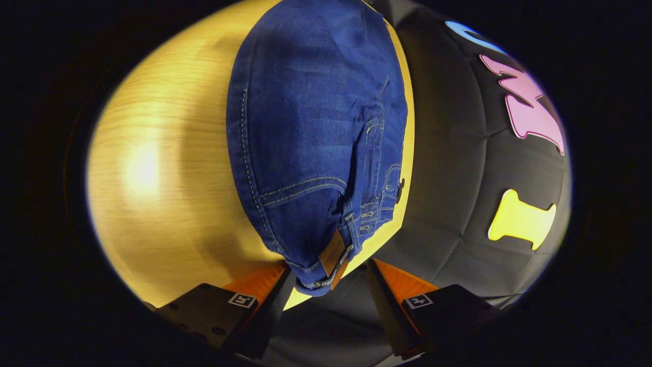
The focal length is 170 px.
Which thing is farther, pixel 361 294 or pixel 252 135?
pixel 361 294

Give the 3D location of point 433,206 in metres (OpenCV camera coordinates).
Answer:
(0.341, 0.067, 0.439)

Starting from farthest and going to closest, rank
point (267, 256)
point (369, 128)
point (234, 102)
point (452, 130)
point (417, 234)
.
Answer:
point (417, 234), point (452, 130), point (369, 128), point (267, 256), point (234, 102)

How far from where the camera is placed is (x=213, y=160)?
0.074 meters

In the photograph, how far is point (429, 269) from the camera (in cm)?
45.3

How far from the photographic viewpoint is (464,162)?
341mm

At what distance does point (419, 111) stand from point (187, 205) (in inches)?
23.34

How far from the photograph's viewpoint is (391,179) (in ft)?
0.904

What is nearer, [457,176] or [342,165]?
[342,165]

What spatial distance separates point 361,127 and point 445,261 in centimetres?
58.2

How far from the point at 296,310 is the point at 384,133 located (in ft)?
2.083

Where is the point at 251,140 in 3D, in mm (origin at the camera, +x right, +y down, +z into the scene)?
(-39, -28, 76)

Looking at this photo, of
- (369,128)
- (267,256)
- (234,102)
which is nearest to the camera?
(234,102)

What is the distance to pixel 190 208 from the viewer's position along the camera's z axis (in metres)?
0.068

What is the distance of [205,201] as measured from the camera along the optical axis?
0.244 feet

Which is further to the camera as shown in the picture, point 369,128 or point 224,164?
point 369,128

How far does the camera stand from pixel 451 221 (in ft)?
1.284

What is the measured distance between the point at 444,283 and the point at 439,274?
61 mm

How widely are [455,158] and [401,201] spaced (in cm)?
22.7

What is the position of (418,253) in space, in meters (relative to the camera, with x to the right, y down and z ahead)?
(0.340, 0.274, 0.490)

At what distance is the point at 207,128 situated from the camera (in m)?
0.066

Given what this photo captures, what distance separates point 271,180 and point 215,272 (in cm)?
8.7

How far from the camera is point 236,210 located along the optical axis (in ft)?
0.299
